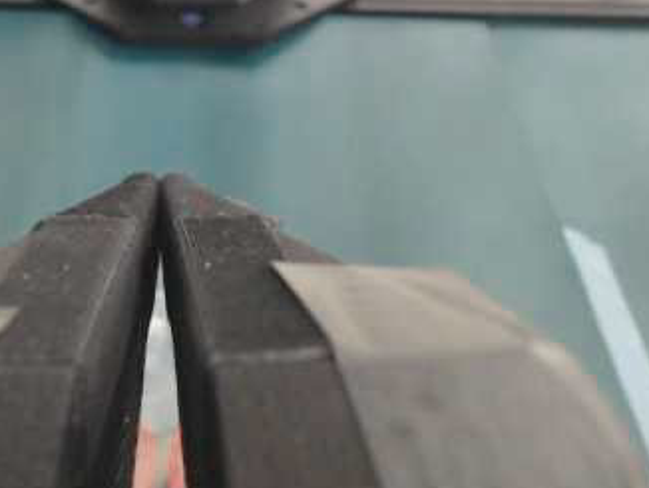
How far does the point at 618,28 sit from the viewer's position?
814 millimetres

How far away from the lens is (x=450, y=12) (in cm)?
80.9

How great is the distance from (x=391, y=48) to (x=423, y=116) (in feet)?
0.263

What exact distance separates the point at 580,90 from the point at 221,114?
21.1 centimetres

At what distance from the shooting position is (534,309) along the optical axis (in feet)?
1.901

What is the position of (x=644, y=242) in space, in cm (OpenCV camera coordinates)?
(15.3, -0.2, 63.0)

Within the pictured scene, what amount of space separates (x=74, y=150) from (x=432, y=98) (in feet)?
0.681

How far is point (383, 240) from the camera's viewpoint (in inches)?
24.07

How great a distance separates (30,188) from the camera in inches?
24.54

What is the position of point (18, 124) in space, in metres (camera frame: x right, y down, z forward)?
(-0.164, -0.064, 0.671)

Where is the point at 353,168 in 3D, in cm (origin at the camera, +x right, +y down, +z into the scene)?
(1.5, -3.9, 66.0)

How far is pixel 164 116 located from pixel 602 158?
235 mm

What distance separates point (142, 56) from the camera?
29.21 inches

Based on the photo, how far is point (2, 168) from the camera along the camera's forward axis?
0.635m

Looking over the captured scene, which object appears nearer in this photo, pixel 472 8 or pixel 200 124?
pixel 200 124

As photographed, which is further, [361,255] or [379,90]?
[379,90]

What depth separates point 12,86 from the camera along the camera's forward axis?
70.3 cm

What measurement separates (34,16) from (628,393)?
0.431m

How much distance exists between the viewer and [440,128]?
699 mm

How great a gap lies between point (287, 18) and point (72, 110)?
157 millimetres
